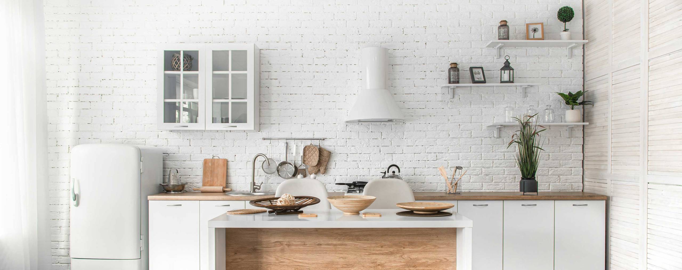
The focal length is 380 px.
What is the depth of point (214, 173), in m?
3.875
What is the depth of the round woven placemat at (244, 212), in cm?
221.5
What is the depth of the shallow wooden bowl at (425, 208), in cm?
216.8
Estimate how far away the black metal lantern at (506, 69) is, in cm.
376.2
